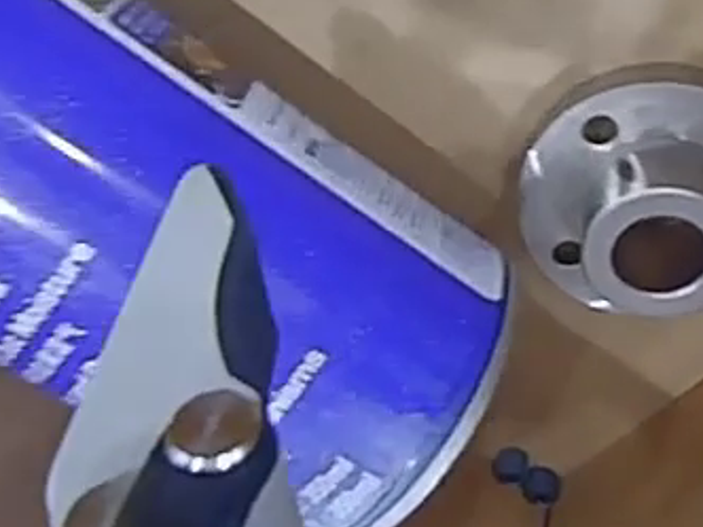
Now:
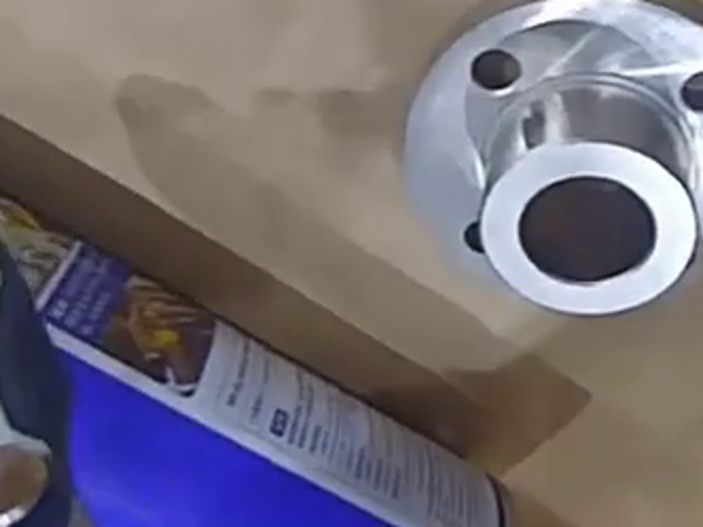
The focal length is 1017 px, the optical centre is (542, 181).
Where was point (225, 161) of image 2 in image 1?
out of view
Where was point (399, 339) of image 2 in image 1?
[416, 120]
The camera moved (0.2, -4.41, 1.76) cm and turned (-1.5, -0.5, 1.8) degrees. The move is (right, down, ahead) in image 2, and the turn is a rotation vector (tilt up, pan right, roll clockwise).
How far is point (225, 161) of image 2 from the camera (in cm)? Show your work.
In image 1: out of view, so can't triangulate
Depth ~ 15.9 cm
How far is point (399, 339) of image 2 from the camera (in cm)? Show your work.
In image 1: (416, 120)
Lens distortion: small
Corrected for the turn = (416, 120) rotated by (1.5, 0.5, -1.8) degrees = (423, 97)
Parallax in y = 97 - 339 = -242 px
Pixels from centre = 97 - 181 = -84 px
Depth = (focal length * move down - pixels from centre * move ahead) / parallax = (1017 * (-4.41) - (-84) * 1.76) / (-242) = (-4484.97 - (-147.84)) / (-242) = -4337.13 / (-242) = 17.9 cm
